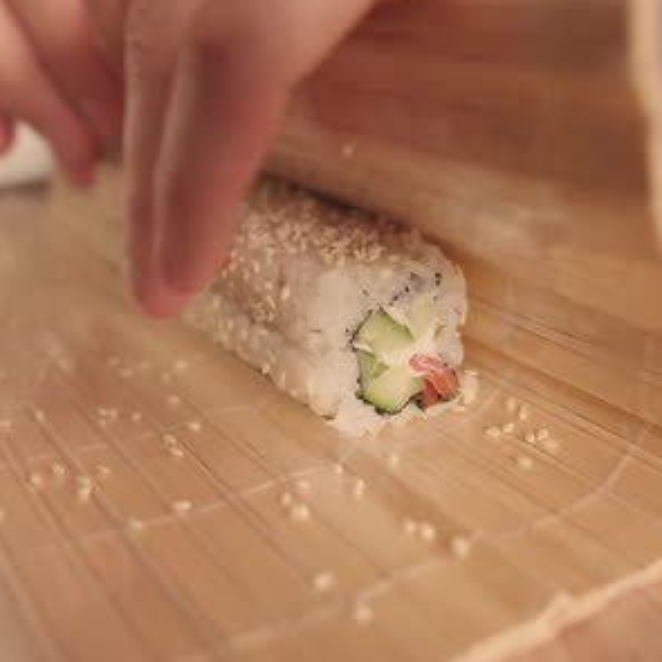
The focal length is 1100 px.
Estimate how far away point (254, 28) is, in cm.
21.3
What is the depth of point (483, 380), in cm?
29.6
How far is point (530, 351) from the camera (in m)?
0.287
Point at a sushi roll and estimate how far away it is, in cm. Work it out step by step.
Position in the image: (339, 310)
Edges: (234, 245), (470, 389)
Apparent span = sqrt((470 - 234)**2 + (389 - 245)**2) = 276 px
Physical span ~ 7.2 cm
Distance = focal length * physical span / apparent span = 1100 * 7.2 / 276 = 28.7 cm
